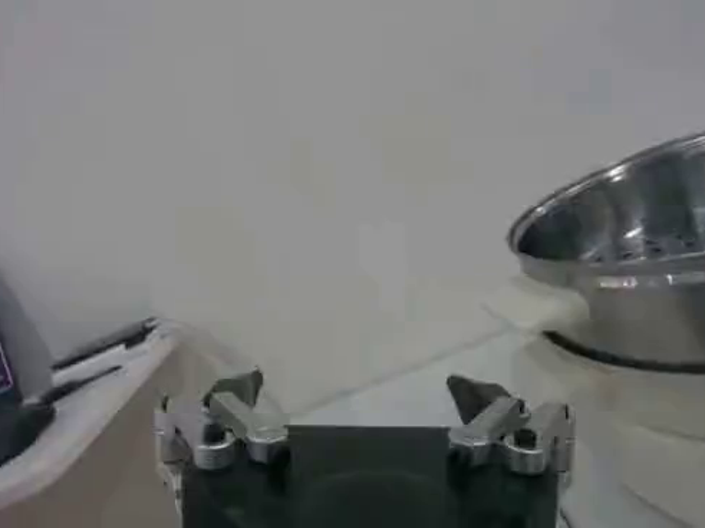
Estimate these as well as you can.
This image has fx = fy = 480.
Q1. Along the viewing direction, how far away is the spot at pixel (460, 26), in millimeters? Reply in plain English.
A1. The spot at pixel (460, 26) appears at a camera distance of 640 millimeters.

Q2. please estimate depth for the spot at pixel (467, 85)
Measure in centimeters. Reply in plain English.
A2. The camera is separated from the spot at pixel (467, 85) by 65.7 centimeters.

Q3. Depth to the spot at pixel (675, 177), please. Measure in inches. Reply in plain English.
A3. Looking through the camera, the spot at pixel (675, 177) is about 18.0 inches away.

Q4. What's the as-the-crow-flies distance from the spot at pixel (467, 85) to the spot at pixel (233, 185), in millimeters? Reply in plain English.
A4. The distance of the spot at pixel (467, 85) from the spot at pixel (233, 185) is about 362 millimeters.

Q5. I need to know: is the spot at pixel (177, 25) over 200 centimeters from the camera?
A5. No

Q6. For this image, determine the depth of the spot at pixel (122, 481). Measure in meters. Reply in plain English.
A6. The spot at pixel (122, 481) appears at a camera distance of 0.823 meters.

